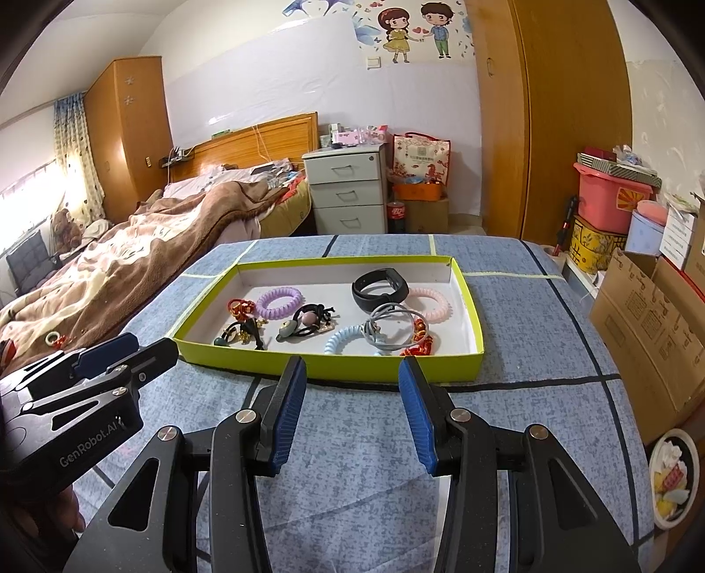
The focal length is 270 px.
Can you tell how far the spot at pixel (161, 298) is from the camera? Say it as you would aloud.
fourteen inches

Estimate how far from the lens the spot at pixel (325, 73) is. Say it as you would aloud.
fifty-two inches

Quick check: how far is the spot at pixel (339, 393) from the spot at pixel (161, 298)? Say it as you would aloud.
thirteen inches

